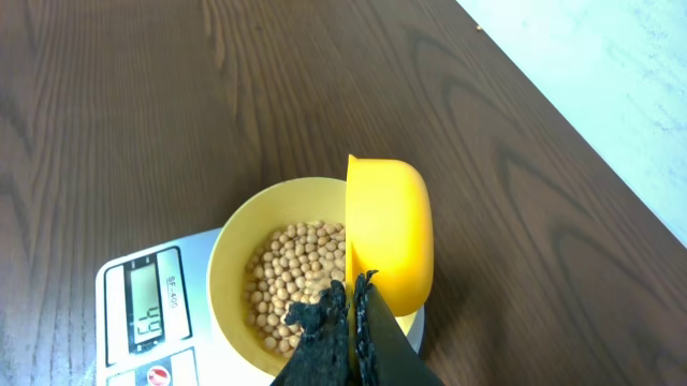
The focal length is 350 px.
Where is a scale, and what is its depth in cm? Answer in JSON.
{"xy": [156, 352], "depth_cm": 22.4}
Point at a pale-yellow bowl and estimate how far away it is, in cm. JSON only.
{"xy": [304, 199], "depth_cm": 23.5}
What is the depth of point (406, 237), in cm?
11.8
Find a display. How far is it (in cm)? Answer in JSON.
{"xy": [144, 275], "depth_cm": 24.9}
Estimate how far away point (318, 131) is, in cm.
35.4
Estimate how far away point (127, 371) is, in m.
0.219
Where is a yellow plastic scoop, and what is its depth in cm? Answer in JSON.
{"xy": [390, 242], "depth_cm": 11.7}
